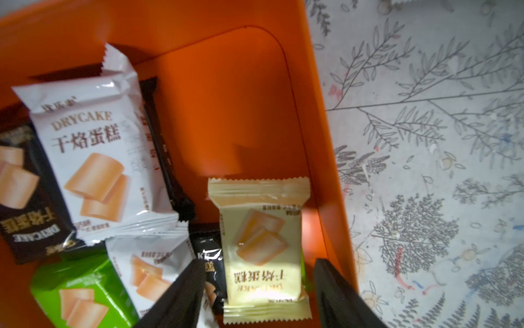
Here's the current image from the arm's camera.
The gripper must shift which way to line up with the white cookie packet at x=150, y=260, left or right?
left
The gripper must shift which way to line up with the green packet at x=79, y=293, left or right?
left
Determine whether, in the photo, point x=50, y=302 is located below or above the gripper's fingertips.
below
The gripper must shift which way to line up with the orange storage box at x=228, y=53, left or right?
left
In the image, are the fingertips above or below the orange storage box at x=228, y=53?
below
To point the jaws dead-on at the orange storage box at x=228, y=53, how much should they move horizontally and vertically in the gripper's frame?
left: 1.9 centimetres, up: 9.3 centimetres
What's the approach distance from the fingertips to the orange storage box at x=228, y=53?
6.0 centimetres
